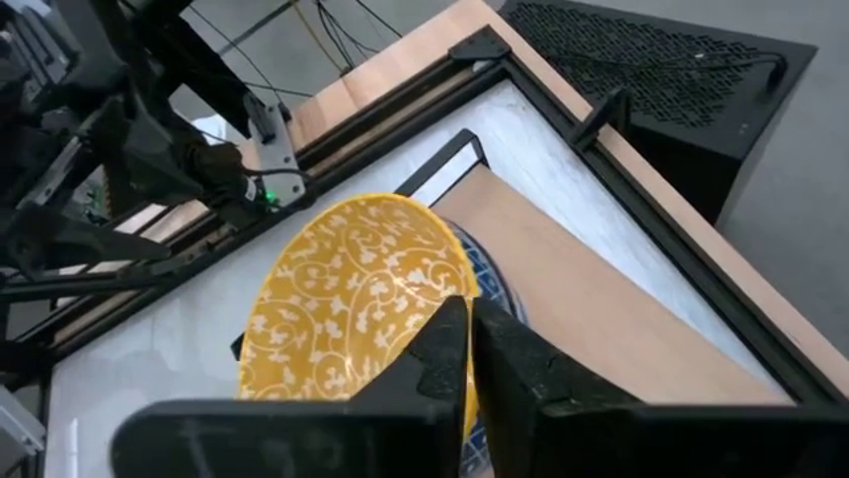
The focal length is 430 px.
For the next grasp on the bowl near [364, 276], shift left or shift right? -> left
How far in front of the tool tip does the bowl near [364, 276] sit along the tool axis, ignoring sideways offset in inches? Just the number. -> 3
